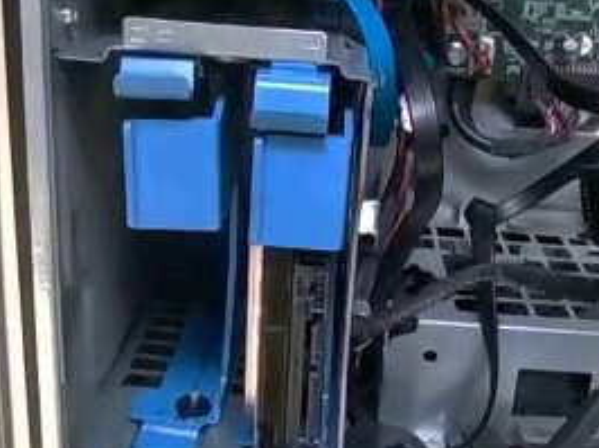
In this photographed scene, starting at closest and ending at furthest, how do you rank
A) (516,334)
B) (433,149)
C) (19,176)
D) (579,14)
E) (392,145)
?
(19,176)
(433,149)
(392,145)
(516,334)
(579,14)

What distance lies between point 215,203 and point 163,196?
0.012 meters

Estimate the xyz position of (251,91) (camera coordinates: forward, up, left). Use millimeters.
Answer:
(201, 30, 11)

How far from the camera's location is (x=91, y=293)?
249 mm

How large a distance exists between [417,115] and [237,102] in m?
0.050

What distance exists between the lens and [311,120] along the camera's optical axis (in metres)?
0.188

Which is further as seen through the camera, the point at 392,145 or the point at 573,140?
the point at 573,140

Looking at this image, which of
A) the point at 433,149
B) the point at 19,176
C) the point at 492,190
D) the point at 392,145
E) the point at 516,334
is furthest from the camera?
the point at 492,190

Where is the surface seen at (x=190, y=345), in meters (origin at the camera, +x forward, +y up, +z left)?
(0.297, -0.040, 0.036)

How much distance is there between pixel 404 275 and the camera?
30.3cm

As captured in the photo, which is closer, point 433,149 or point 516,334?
point 433,149

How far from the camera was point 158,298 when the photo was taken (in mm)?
328

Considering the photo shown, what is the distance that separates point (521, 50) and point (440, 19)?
74 millimetres

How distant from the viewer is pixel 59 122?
199mm

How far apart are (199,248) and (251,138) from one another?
0.157 metres

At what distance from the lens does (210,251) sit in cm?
35.8

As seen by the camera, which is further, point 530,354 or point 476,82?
point 476,82

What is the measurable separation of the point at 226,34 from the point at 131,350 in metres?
0.135

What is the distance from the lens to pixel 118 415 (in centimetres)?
25.9

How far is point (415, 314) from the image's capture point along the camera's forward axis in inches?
10.97

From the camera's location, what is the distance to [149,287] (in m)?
0.319

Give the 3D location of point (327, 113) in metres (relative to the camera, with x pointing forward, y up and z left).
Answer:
(0.193, 0.024, -0.006)

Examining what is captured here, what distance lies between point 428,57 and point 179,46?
79mm
